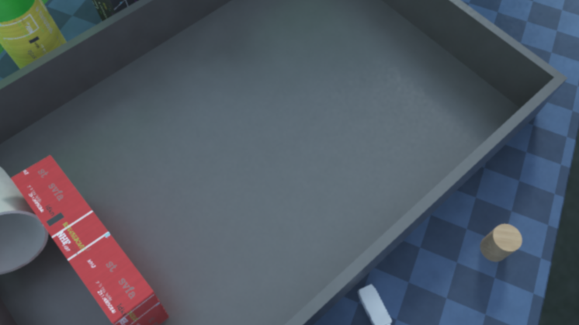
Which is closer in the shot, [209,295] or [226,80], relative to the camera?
[209,295]

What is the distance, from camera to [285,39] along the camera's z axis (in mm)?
651

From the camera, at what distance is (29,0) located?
0.525m

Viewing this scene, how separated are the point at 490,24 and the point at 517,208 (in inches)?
8.38

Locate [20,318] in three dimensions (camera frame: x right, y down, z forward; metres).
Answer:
(-0.265, 0.154, 0.492)

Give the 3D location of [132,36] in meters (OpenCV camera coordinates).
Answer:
(-0.190, -0.153, 0.602)

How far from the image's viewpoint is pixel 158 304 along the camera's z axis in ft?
1.455

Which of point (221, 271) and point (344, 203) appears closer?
point (221, 271)

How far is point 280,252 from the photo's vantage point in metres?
0.522

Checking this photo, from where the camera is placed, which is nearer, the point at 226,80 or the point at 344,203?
the point at 344,203

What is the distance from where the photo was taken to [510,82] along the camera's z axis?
23.25 inches

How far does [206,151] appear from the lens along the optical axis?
0.576m

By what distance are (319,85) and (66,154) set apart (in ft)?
1.016

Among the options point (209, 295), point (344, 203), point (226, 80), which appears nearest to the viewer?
point (209, 295)

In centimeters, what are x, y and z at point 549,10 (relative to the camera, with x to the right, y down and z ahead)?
(36.0, -21.0, 67.9)

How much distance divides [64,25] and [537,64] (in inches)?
23.26

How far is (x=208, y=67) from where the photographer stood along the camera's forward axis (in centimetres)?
63.0

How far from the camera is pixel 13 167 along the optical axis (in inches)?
22.30

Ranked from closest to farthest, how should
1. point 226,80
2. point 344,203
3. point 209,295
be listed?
point 209,295, point 344,203, point 226,80

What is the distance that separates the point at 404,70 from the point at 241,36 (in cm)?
21.7

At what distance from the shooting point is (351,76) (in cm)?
62.4

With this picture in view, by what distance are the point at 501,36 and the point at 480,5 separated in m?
0.142

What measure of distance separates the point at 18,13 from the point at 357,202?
0.411 meters
